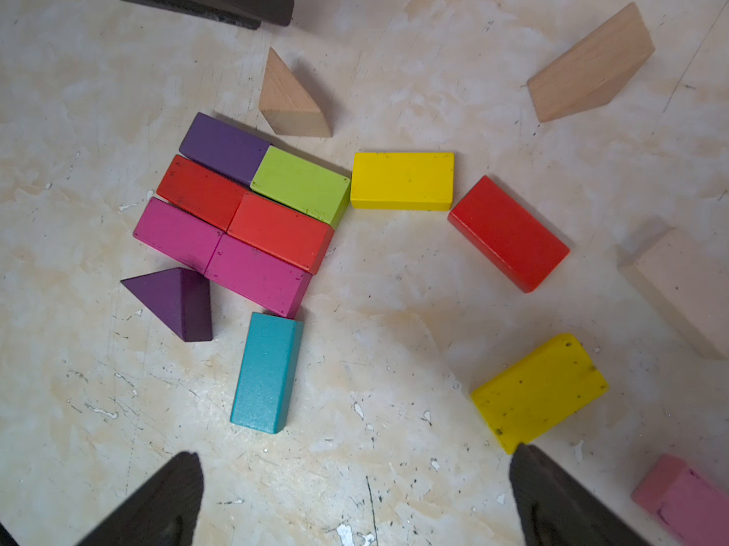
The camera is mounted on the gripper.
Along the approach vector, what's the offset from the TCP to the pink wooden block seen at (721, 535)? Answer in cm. 2.9 centimeters ahead.
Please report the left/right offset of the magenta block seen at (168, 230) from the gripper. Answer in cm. Close to 12.5 centimeters to the left.
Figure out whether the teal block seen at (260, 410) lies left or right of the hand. Left!
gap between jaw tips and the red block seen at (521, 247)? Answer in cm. Roughly 14.7 centimeters.
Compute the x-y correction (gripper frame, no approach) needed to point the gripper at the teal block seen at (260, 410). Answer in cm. Shift 5.6 centimeters to the left and 6.6 centimeters down.
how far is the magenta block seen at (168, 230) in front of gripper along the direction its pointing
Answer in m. 0.151 meters ahead.
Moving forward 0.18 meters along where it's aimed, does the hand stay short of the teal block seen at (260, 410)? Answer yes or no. No
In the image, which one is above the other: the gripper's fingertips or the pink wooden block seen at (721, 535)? The gripper's fingertips appear above the pink wooden block seen at (721, 535) in the image.
